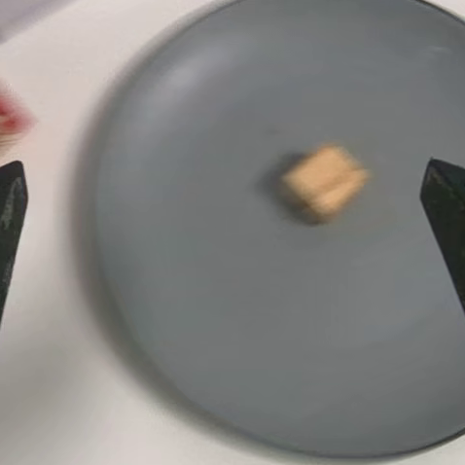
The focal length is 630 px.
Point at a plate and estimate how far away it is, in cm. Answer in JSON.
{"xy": [291, 317], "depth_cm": 29.7}
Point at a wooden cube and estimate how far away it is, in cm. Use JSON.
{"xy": [326, 179], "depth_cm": 28.8}
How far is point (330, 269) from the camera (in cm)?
30.2
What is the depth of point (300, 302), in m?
0.299
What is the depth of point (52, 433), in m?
0.301
